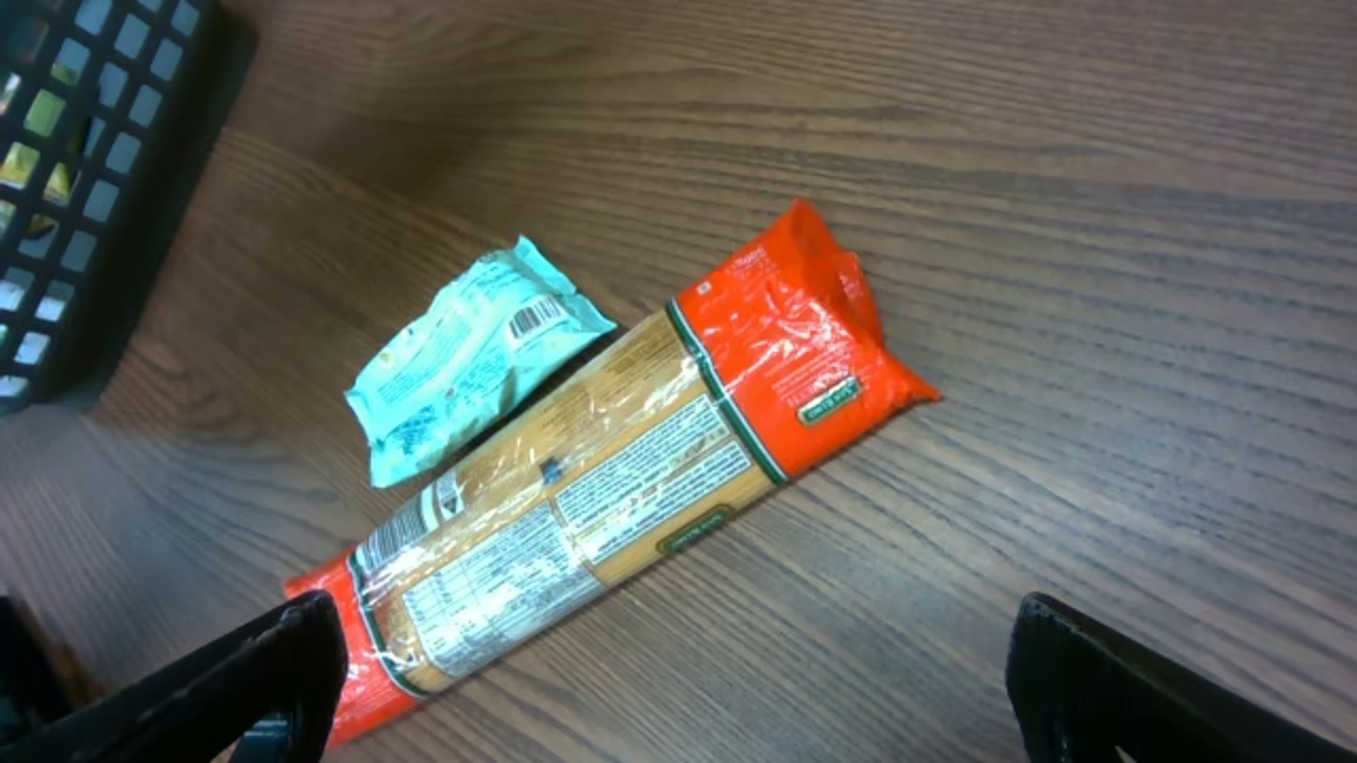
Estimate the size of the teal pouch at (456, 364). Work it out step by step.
Real span ~ 12.4 cm
Opposite edges: (368, 436), (566, 277)
Span in pixels = sqrt((566 - 368)**2 + (436 - 277)**2) = 254 px
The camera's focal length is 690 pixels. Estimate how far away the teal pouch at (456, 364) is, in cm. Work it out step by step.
Distance from the camera = focal length * real span / span in pixels = 690 * 12.4 / 254 = 33.7 cm
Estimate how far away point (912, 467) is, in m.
0.254
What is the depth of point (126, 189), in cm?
46.2
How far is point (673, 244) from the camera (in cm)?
32.3
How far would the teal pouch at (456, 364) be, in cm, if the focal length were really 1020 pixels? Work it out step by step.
Distance from the camera = focal length * real span / span in pixels = 1020 * 12.4 / 254 = 49.8 cm
